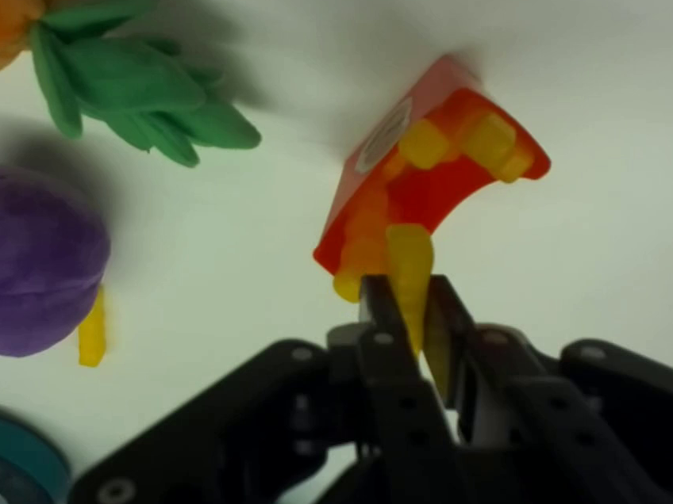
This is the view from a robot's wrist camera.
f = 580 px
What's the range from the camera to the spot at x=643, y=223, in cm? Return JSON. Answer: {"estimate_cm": 25.5}
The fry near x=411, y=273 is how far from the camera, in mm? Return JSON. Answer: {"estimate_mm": 162}
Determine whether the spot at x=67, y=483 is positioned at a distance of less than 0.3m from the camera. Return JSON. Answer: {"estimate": false}
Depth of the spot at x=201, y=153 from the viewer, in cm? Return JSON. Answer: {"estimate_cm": 24.1}
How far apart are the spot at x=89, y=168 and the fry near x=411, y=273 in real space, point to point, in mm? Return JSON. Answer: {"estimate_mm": 161}
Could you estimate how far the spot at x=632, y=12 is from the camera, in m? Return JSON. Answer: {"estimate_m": 0.206}
